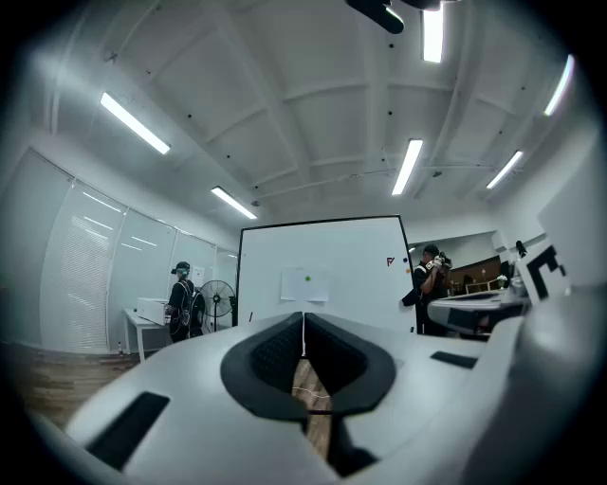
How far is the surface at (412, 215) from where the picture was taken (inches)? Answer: 139.6 in
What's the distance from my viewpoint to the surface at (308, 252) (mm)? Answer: 973 mm
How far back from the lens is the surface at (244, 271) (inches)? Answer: 39.7 in
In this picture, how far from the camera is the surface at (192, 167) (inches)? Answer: 99.3 in
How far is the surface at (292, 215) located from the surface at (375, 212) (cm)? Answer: 254.8 cm
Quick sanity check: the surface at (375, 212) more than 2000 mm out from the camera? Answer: Yep
